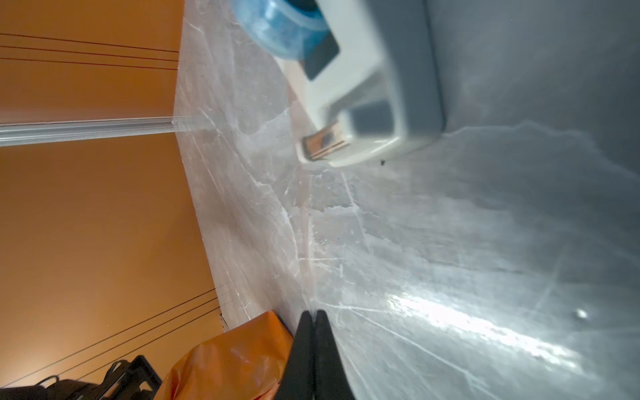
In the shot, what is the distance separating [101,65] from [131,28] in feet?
0.48

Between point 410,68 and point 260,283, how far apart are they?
1.133ft

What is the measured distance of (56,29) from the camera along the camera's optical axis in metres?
0.39

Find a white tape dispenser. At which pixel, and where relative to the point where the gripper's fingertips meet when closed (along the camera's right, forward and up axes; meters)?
(374, 103), offset (0.022, -0.013, 0.082)

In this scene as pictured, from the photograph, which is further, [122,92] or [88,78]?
[122,92]

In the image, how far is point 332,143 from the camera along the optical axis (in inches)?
3.43

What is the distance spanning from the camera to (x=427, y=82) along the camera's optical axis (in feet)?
0.29

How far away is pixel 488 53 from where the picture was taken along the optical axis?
0.08 m

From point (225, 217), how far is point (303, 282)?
0.29 metres

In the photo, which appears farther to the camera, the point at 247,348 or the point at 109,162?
the point at 109,162

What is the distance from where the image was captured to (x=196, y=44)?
0.36 m

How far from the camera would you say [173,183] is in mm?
837

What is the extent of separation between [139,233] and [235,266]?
54.2 centimetres

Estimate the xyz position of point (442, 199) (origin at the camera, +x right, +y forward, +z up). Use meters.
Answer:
(0.059, 0.101, -0.002)

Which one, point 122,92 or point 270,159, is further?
point 122,92

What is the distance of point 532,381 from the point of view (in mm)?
88

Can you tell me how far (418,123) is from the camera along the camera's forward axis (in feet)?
0.28

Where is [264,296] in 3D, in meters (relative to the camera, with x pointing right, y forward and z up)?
(-0.077, 0.355, -0.150)
